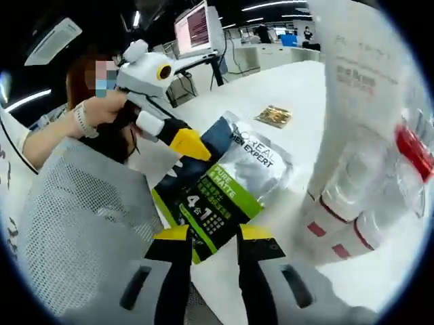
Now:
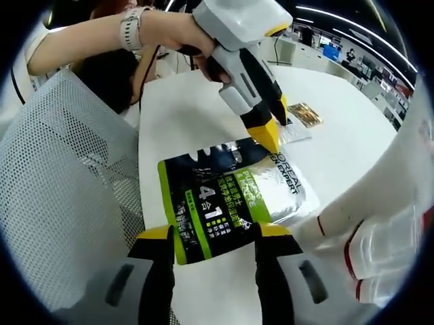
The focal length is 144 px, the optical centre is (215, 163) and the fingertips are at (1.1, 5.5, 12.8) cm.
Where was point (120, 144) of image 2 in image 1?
[132, 191]
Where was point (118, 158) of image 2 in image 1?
[133, 203]
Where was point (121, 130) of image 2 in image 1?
[129, 177]
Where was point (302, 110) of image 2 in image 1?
[271, 113]
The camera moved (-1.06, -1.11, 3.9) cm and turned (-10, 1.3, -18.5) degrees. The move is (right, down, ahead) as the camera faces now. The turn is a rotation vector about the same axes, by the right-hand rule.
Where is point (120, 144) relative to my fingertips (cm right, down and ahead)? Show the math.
In image 1: (132, 191)
Lens distortion: too large to triangulate
Depth by eye ≈ 17.5 cm
Right of the camera ≈ -13.7 cm
Down from the camera ≈ -2.7 cm
Offset = (right, down, depth) − fingertips = (-13.7, -2.7, 17.5) − (1.1, 5.5, 12.8) = (-14.8, -8.2, 4.7) cm
If I closed now, would that point be between the fingertips? no
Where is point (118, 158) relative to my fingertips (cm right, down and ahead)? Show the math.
In image 1: (133, 203)
Lens distortion: too large to triangulate
Depth by eye ≈ 16.3 cm
Right of the camera ≈ -13.1 cm
Down from the camera ≈ -0.6 cm
Offset = (right, down, depth) − fingertips = (-13.1, -0.6, 16.3) − (1.1, 5.5, 12.8) = (-14.2, -6.1, 3.5) cm
If I closed now, would that point be between the fingertips? no
